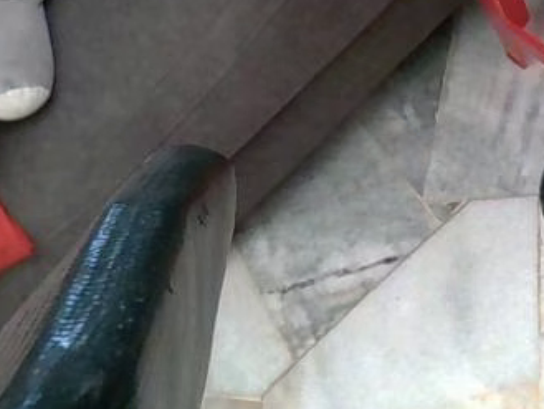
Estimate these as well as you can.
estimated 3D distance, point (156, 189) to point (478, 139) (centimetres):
79.5
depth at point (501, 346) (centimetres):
75.1
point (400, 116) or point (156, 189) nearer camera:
point (156, 189)
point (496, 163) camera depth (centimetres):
79.9
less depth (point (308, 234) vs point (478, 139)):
point (478, 139)
